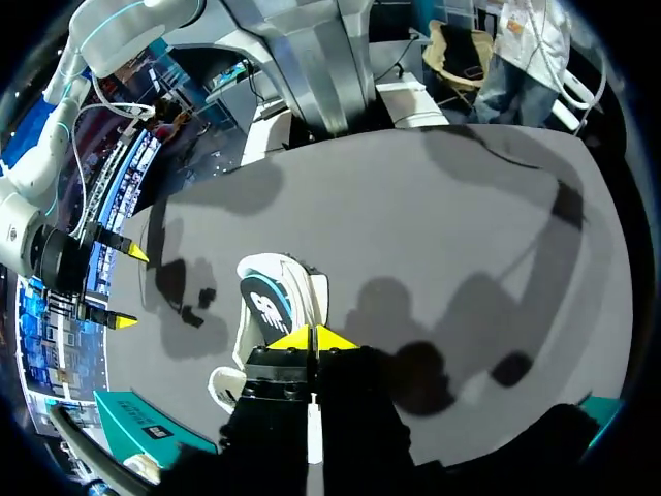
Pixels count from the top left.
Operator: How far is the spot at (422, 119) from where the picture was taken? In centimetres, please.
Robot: The spot at (422, 119) sits about 62.6 cm away.
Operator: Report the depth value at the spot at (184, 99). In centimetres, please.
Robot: 182.4 cm or so.
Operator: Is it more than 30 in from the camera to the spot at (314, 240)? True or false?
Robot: False
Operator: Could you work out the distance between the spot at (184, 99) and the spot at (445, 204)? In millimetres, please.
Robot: approx 3008 mm
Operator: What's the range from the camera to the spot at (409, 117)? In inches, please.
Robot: That's 25.5 in.
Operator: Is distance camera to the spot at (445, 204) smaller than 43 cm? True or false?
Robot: True
